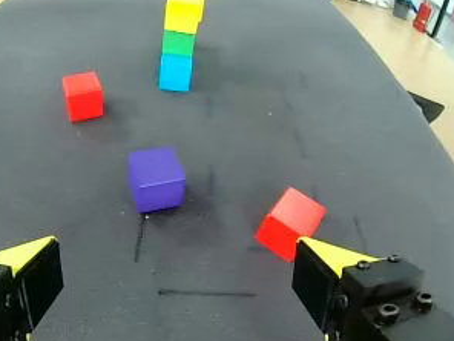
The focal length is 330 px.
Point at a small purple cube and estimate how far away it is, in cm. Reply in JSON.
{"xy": [157, 177], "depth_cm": 19.7}
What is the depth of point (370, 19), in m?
3.222
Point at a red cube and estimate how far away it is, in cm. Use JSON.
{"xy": [296, 215], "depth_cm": 18.3}
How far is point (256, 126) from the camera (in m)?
0.291
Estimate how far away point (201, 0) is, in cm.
28.0
